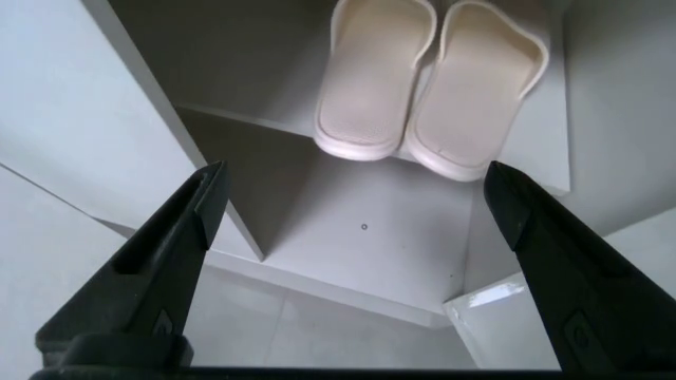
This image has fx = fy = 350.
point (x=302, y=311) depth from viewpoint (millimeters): 614
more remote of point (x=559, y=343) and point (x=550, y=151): point (x=550, y=151)
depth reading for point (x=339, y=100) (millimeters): 310
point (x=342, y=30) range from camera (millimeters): 326
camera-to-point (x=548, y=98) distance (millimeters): 312
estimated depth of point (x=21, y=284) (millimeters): 616
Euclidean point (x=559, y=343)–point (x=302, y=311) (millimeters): 568
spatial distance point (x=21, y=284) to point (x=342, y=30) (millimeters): 716
